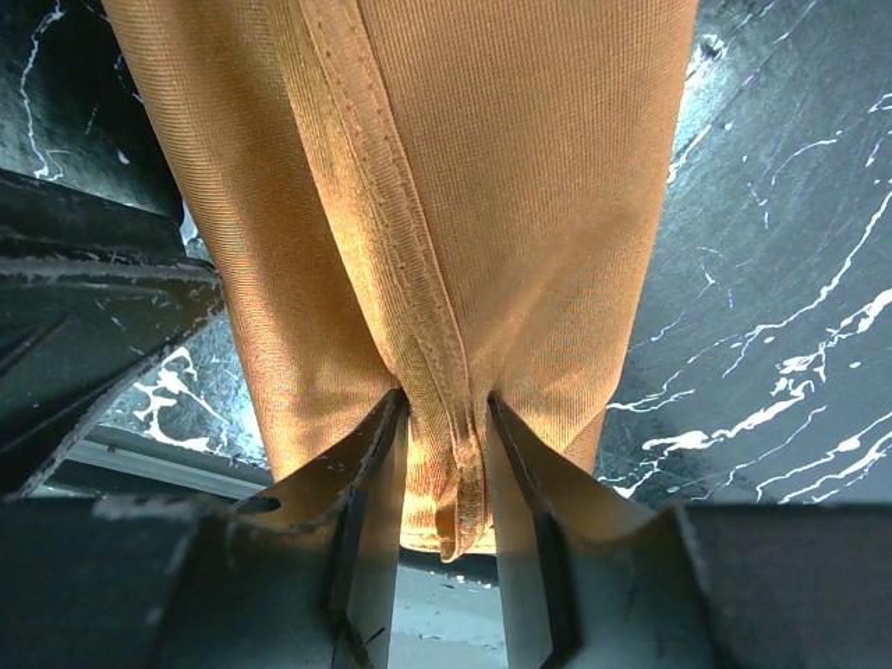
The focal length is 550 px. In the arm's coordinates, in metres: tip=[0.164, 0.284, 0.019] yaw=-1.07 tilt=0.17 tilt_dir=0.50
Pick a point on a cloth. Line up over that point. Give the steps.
Cloth: at (423, 181)
Spot straight below the gripper: (445, 411)
Error right in the image ~ -0.003 m
Error up in the image ~ 0.070 m
Image right, in the arm's axes = (cos(yaw), sin(yaw)) = (cos(-1.07), sin(-1.07)) = (0.480, -0.877)
Image up, in the arm's axes = (-sin(yaw), cos(yaw)) = (0.877, 0.480)
Move = error right * image right + error up * image up = -0.003 * (0.480, -0.877) + 0.070 * (0.877, 0.480) = (0.060, 0.036) m
Goal = tip + move = (0.164, 0.284) + (0.060, 0.036) = (0.224, 0.320) m
Distance to move = sqrt(0.060**2 + 0.036**2) = 0.070 m
Lined up before the move (within 0.02 m)? 0.070 >= 0.02, so no
